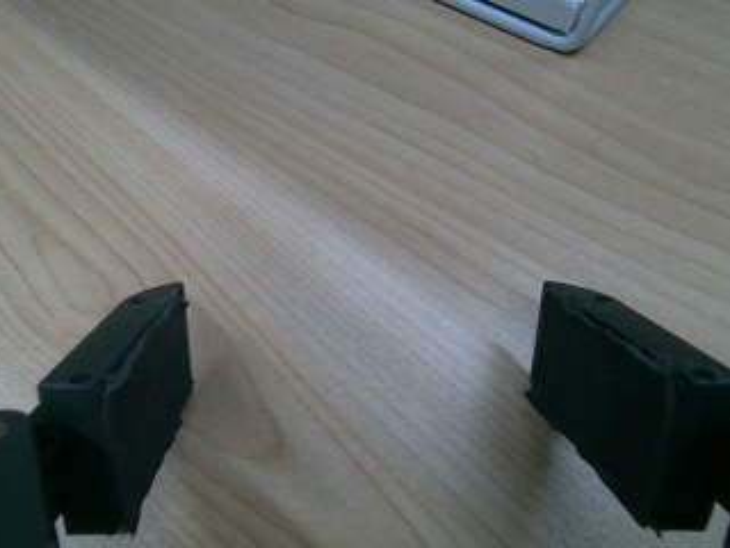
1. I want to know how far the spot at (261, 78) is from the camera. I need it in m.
Estimated at 0.150 metres.
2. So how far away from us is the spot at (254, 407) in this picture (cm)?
The depth is 10.0 centimetres.
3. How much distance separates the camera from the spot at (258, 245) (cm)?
Estimated at 12.0 centimetres.
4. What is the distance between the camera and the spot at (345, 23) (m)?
That's 0.167 metres.
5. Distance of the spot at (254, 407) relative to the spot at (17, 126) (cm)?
Roughly 10.8 centimetres in a straight line.
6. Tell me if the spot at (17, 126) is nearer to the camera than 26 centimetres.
Yep
